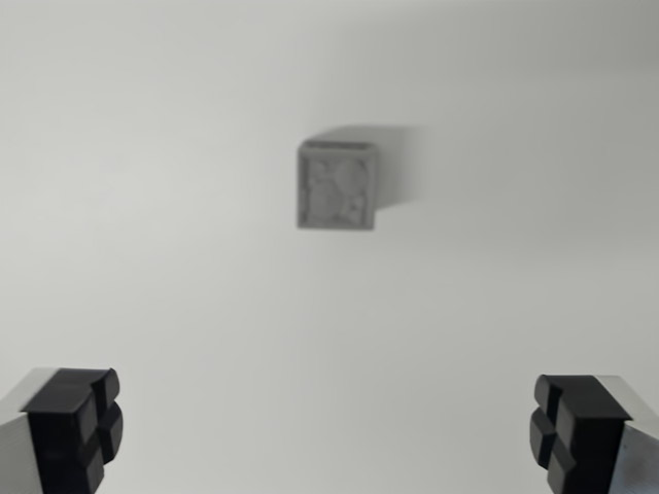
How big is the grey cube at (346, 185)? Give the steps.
Physical size ≈ 5.2 cm
Edges: (299, 185), (376, 185)
Size in the image = 376 − 299 = 77 px
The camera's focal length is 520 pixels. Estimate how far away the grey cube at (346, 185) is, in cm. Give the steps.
Distance from the camera = focal length × physical size / size in the image = 520 × 5.2 / 77 = 35.1 cm
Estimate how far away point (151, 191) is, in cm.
40.3
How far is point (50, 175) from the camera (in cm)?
40.1
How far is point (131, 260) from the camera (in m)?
0.419
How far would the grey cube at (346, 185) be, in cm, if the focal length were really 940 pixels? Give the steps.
Distance from the camera = focal length × physical size / size in the image = 940 × 5.2 / 77 = 63.5 cm
